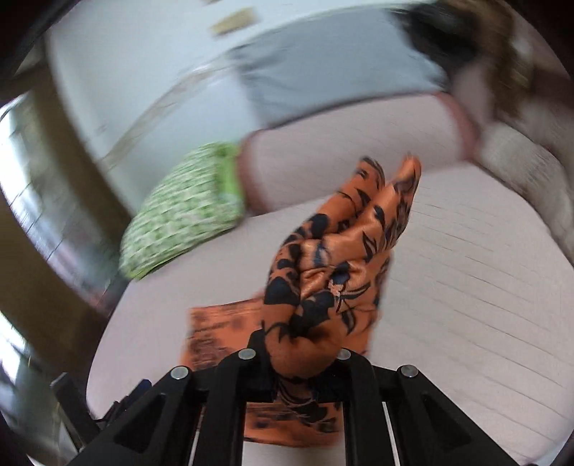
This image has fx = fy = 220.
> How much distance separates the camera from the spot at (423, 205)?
Approximately 415 mm.
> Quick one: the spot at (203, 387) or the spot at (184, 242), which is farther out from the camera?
The spot at (184, 242).
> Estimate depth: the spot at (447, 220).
Approximately 352 mm.
